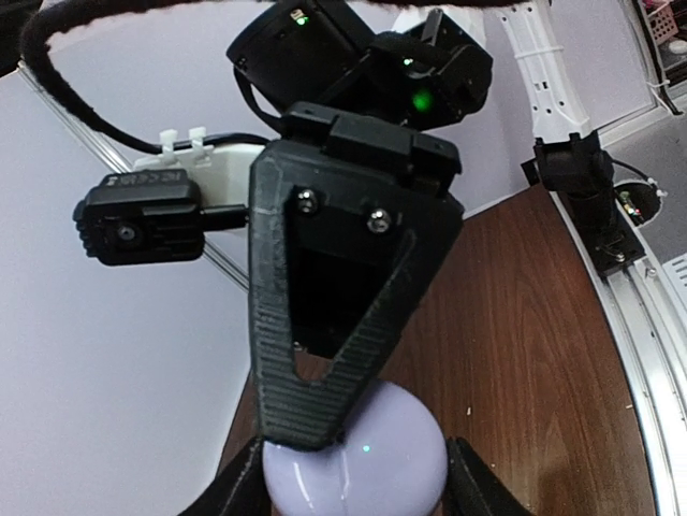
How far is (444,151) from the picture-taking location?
0.112m

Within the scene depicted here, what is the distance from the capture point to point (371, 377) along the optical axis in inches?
3.22

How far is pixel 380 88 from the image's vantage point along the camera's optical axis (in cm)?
17.6

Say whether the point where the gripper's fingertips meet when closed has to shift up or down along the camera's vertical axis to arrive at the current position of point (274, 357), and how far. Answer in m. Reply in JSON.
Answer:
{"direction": "up", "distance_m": 0.033}

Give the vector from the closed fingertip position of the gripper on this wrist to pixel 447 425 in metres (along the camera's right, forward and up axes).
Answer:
(0.111, 0.302, -0.133)

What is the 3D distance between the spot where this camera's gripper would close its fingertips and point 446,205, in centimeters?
7.7

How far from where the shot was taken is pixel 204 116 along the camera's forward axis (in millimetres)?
631

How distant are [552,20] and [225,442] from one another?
0.871 meters

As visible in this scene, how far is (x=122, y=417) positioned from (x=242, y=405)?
25.6 centimetres

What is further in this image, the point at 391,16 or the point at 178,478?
the point at 178,478

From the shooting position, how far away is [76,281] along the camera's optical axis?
1.866 feet

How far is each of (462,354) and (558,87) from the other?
34.5 cm

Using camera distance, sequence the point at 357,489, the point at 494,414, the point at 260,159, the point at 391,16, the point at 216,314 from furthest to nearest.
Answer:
the point at 216,314
the point at 391,16
the point at 494,414
the point at 260,159
the point at 357,489

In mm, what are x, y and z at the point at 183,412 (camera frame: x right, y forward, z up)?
(-346, 642, -291)

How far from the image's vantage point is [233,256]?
874mm

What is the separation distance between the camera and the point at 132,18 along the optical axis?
0.496 metres

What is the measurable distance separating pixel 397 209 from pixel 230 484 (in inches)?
3.25

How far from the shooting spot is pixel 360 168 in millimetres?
106

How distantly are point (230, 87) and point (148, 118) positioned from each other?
0.219m

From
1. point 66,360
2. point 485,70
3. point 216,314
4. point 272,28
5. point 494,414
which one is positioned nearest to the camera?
point 272,28

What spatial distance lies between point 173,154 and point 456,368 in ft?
1.359

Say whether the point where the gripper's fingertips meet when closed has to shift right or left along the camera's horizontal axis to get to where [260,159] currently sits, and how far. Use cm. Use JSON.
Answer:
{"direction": "left", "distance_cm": 2.8}

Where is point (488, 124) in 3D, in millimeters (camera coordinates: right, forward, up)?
(233, 557, 248)

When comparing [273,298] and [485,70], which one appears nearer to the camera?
[273,298]

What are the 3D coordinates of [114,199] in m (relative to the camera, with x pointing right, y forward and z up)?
(-0.089, 0.113, 0.026)

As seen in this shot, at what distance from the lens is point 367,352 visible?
0.274 ft

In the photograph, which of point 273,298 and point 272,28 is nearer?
point 273,298
